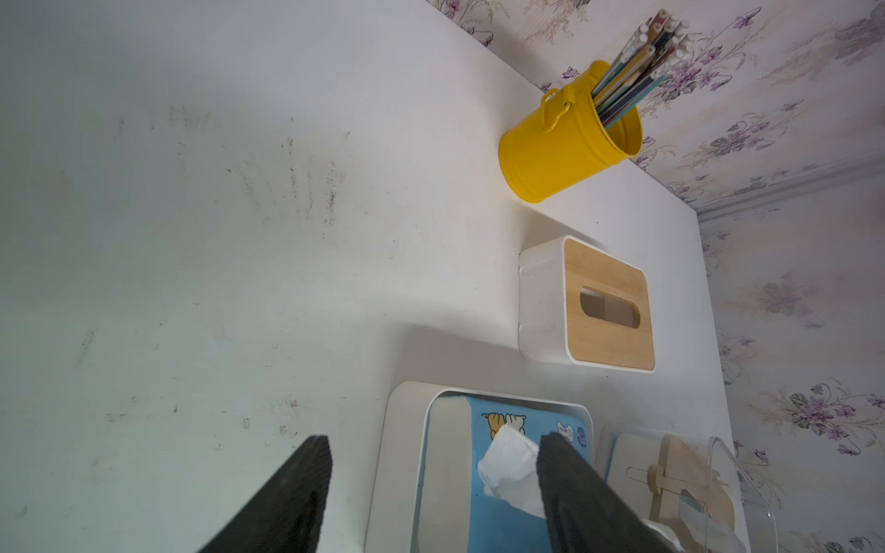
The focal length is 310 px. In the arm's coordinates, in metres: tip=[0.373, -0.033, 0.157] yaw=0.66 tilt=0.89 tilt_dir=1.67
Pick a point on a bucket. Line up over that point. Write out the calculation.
Bucket: at (560, 147)
Spot straight below the gripper: (320, 398)
Error right in the image ≈ 0.194 m
Error up in the image ≈ 0.214 m
Image right, in the arm's axes = (cos(yaw), sin(yaw)) = (cos(0.66), sin(0.66)) = (0.790, 0.613)
Image up, in the arm's axes = (-sin(yaw), cos(yaw)) = (-0.613, 0.790)
Move = error right × image right + error up × image up = 0.194 × (0.790, 0.613) + 0.214 × (-0.613, 0.790) = (0.022, 0.288) m
New position = tip + move = (0.373, -0.033) + (0.022, 0.288) = (0.395, 0.255) m
Length of the move = √(0.022² + 0.288²) = 0.289 m
Lined up already (within 0.02 m)? 0.289 ≥ 0.02, so no
